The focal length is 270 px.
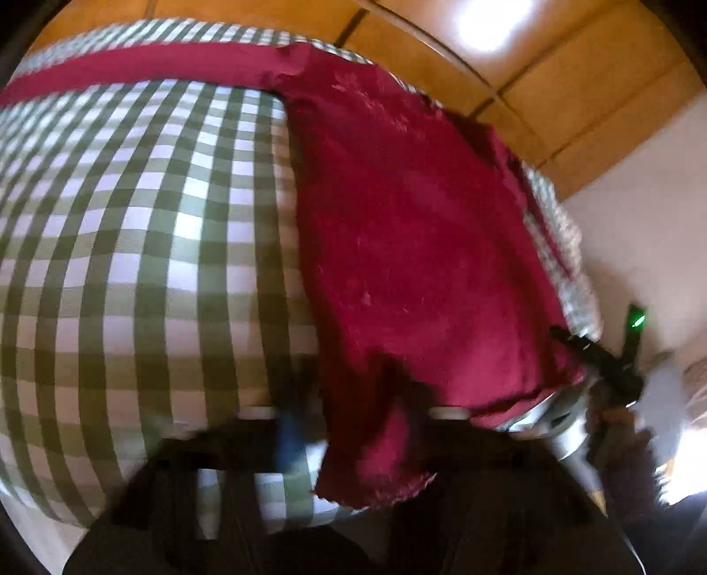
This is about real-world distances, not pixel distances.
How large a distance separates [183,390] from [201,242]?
2.86 inches

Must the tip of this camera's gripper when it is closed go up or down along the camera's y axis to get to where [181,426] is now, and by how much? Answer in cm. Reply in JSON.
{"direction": "down", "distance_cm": 1.9}

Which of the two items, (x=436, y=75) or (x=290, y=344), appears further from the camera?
(x=436, y=75)

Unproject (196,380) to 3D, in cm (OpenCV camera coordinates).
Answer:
(-6.4, 3.6, 9.6)

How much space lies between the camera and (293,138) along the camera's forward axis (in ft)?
0.64

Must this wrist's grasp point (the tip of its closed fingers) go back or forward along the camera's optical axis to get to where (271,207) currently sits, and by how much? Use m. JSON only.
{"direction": "forward", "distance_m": 0.022}

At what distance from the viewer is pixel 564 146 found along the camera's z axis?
0.61 meters

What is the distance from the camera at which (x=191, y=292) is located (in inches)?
4.31

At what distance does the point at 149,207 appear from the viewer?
0.366 feet

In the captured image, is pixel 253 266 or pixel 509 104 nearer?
pixel 253 266

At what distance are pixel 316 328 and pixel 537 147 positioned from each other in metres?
0.94

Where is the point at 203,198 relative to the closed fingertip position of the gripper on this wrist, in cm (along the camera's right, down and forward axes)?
(-8.4, -8.9, 0.2)

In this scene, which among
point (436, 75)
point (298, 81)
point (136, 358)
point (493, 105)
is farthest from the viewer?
point (493, 105)

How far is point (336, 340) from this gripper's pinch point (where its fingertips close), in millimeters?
18

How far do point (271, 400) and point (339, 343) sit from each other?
0.131 feet

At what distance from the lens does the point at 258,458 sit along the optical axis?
0.07 metres

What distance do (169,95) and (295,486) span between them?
0.30 metres

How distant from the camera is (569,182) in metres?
0.79

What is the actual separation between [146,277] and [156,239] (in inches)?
0.84

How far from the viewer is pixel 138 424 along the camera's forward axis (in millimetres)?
75

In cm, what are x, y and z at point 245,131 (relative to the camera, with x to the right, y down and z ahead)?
(-8.2, -12.6, 17.3)

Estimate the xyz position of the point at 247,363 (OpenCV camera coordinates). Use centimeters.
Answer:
(-4.6, 3.1, 11.1)

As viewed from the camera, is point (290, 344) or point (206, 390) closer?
point (206, 390)

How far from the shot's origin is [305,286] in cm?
13.9

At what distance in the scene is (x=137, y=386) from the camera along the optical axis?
0.08 m

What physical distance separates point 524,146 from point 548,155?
0.13m

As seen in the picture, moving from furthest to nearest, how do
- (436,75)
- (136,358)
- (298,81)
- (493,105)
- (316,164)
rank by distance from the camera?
(493,105) → (436,75) → (298,81) → (316,164) → (136,358)
